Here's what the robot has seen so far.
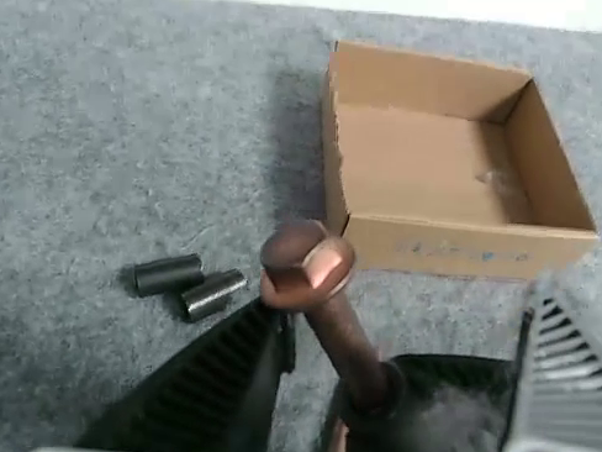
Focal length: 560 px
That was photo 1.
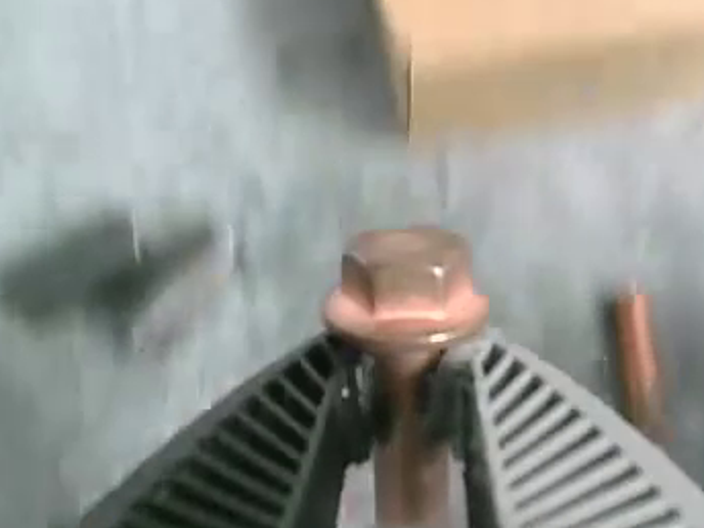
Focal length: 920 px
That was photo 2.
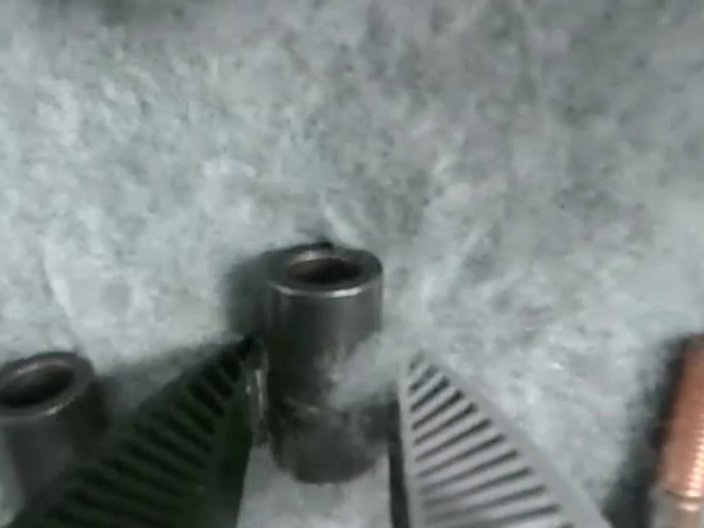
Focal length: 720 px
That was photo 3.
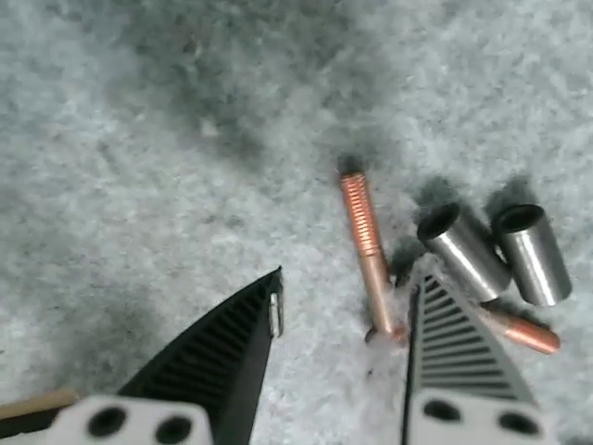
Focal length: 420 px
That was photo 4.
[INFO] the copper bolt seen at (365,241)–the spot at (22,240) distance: 12.3 cm
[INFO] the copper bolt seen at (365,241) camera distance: 15.1 cm
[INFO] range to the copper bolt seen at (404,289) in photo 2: 12.0 cm
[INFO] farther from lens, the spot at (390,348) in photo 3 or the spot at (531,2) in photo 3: the spot at (390,348) in photo 3
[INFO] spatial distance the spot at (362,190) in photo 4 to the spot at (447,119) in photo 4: 3.8 cm
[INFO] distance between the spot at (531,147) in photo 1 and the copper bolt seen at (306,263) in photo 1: 34.5 cm
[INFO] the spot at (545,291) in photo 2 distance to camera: 24.5 cm
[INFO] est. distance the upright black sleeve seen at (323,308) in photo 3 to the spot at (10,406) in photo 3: 5.4 cm
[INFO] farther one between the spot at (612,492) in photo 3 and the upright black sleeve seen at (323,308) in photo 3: the spot at (612,492) in photo 3
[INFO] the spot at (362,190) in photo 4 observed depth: 14.7 cm
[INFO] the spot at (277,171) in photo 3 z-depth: 10.2 cm
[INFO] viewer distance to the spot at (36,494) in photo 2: 23.9 cm
